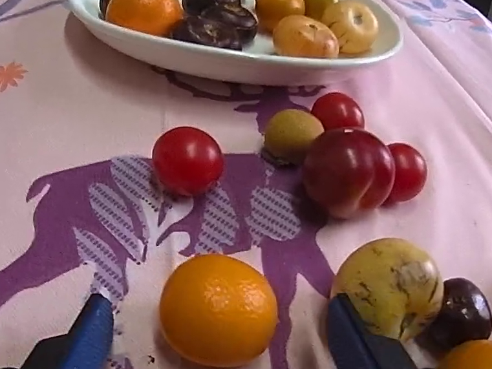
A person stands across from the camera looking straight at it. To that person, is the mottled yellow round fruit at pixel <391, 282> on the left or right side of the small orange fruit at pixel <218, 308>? Left.
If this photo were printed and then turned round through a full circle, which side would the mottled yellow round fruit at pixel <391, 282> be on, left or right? Right.
